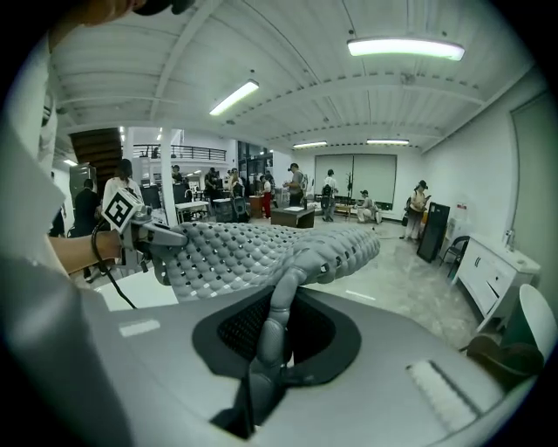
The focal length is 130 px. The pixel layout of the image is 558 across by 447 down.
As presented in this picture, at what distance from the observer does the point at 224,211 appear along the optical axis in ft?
11.662

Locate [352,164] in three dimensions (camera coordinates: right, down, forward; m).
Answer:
(2.800, -2.211, 4.652)

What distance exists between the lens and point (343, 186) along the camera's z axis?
508.1 centimetres

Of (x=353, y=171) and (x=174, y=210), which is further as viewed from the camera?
(x=353, y=171)

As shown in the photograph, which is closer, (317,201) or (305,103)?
(305,103)

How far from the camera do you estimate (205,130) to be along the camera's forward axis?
268.1cm

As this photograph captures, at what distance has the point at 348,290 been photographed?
134.7 centimetres

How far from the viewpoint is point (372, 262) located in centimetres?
186.3

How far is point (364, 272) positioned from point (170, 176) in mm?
4080

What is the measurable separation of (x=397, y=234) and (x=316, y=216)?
9.169ft

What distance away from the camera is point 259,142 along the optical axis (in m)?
4.164

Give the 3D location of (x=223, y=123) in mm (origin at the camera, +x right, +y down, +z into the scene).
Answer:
(-1582, -2587, 2880)

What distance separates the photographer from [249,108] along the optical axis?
234.6 cm

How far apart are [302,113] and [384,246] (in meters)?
3.522

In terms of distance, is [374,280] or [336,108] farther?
[336,108]

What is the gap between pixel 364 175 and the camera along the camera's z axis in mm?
4551

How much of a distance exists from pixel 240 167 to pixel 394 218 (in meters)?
7.354
